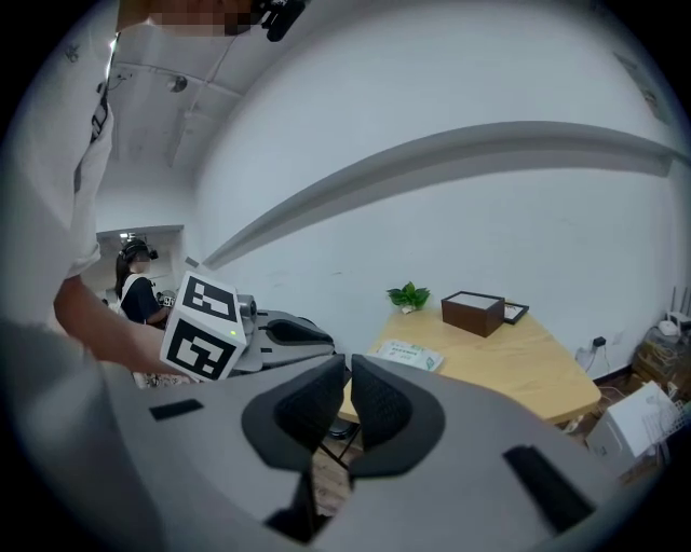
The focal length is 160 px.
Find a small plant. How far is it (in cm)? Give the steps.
Position in the image: (411, 300)
Edge pixels: (393, 303), (428, 291)
Apparent span = sqrt((428 - 393)^2 + (303 - 291)^2) = 37 px
Physical span: about 18.7 cm
Distance from the camera = focal length * physical span / apparent span = 160 * 18.7 / 37 = 80.9 cm
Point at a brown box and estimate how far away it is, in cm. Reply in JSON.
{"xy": [481, 315], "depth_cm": 43.2}
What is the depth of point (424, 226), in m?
0.73
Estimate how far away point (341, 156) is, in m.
0.70
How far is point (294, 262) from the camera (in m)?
1.19
